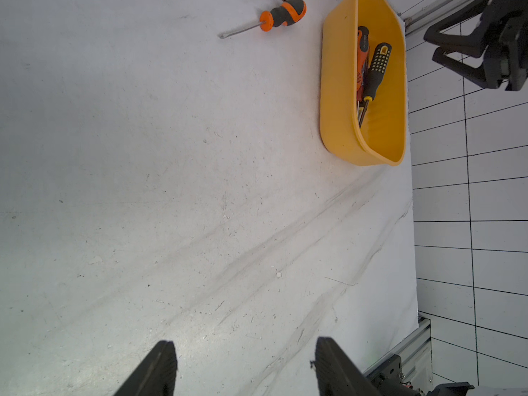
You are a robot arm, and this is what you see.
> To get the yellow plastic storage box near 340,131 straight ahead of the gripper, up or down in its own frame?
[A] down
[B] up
[B] up
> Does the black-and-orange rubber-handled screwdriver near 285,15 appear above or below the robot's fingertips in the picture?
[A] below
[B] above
[B] above
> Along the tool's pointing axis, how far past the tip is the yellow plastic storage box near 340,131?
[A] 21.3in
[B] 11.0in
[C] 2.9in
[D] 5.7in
[B] 11.0in
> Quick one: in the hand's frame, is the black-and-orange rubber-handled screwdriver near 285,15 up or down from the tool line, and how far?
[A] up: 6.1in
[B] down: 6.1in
[A] up: 6.1in
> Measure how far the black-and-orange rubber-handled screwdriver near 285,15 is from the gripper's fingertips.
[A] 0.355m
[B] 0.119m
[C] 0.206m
[A] 0.355m
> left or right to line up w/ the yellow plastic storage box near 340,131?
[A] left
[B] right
[B] right
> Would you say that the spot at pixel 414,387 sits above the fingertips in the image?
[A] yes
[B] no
[B] no
